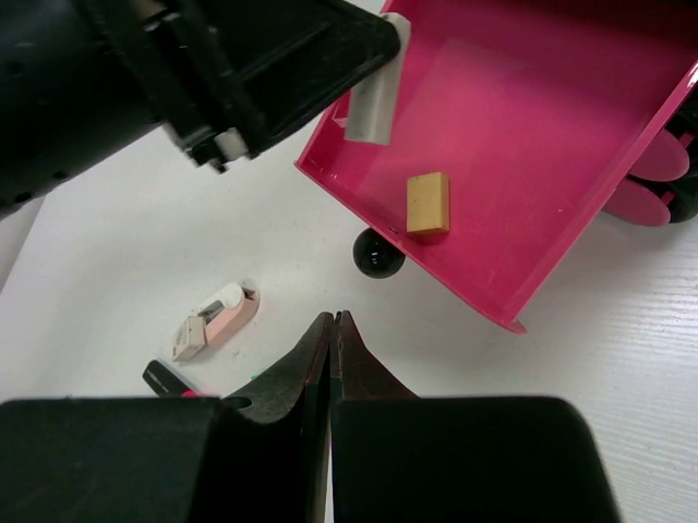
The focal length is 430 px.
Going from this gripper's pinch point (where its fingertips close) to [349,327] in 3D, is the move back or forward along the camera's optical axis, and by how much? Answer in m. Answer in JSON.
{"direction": "back", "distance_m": 0.025}

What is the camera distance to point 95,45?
12.2 cm

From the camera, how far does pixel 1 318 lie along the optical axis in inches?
26.25

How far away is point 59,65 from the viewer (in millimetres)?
120

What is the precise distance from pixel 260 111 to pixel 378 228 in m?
0.099

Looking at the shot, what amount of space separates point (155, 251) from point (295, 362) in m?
0.500

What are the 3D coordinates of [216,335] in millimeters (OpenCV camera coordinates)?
(-132, 69, 422)

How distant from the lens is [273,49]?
0.500 ft

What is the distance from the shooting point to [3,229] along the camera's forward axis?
0.710 meters

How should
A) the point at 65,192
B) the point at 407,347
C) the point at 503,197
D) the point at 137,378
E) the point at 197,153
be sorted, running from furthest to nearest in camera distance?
the point at 65,192, the point at 137,378, the point at 407,347, the point at 503,197, the point at 197,153

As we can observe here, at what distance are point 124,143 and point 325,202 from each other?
0.959ft

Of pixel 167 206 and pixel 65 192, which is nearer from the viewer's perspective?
pixel 167 206

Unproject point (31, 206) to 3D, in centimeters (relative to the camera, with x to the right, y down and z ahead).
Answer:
(-55.1, -10.1, 73.4)

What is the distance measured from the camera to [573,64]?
21.0cm

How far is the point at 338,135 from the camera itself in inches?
11.14

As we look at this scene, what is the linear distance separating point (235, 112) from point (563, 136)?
0.523 ft

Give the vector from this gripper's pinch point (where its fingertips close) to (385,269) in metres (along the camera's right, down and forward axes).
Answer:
(0.024, -0.017, 0.092)

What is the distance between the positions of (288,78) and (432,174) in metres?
0.108

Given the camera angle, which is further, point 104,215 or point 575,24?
point 104,215

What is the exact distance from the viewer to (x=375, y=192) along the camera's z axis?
10.93 inches

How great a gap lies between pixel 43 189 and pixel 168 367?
35.6cm

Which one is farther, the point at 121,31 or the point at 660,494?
the point at 660,494

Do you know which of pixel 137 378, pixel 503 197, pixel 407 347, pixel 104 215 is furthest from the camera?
pixel 104 215

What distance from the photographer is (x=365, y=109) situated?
0.192 meters

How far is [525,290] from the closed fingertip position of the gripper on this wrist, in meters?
0.097

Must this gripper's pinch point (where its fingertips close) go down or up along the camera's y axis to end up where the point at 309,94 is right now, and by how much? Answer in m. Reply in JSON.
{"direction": "up", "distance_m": 0.084}

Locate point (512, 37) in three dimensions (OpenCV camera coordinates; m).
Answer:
(0.086, -0.122, 0.229)
